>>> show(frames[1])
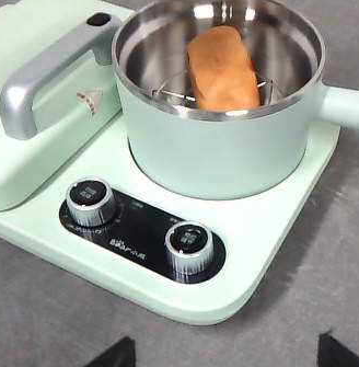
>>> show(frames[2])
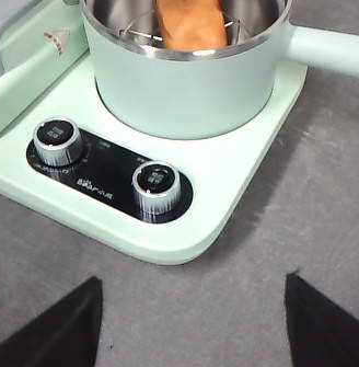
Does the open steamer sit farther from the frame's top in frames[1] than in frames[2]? yes
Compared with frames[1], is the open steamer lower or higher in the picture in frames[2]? higher
